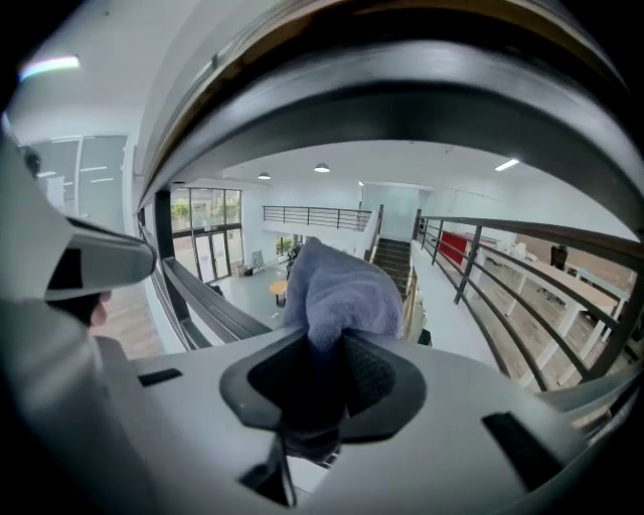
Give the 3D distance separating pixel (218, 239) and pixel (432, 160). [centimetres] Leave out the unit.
963
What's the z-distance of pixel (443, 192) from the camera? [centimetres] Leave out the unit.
493
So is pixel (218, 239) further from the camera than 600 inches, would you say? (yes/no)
no
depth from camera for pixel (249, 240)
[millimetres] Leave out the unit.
7923
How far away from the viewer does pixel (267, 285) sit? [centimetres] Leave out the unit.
719
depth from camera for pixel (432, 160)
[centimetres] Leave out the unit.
416
